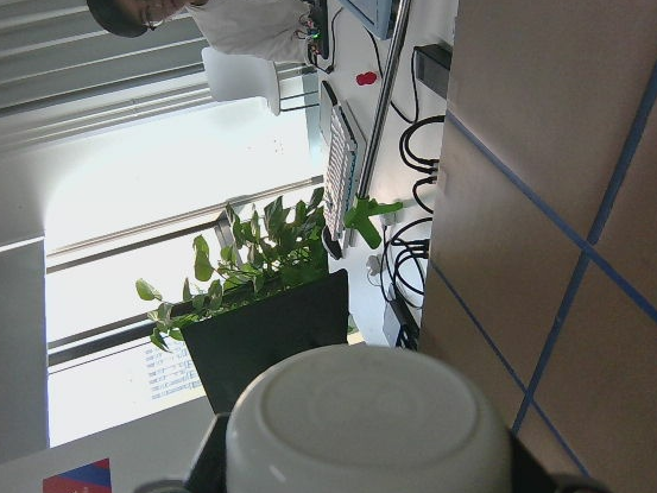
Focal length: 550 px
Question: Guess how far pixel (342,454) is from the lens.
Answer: The depth is 10.4 cm.

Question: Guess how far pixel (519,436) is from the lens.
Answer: The depth is 69.8 cm.

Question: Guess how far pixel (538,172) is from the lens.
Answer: The depth is 50.5 cm.

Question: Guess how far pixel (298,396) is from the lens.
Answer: The depth is 12.0 cm.

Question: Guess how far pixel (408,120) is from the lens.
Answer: The depth is 90.8 cm.

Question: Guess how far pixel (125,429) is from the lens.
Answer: The depth is 259.6 cm.

